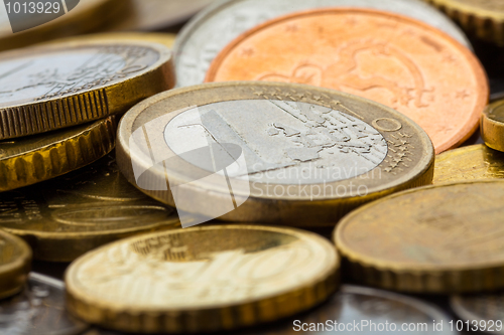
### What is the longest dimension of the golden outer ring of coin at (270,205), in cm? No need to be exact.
2 cm

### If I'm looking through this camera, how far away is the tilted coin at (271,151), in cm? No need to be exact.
6 cm

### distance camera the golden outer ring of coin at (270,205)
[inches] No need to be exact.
2 in

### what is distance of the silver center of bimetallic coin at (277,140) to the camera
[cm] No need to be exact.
6 cm

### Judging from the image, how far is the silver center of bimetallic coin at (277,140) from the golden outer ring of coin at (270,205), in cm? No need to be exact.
1 cm

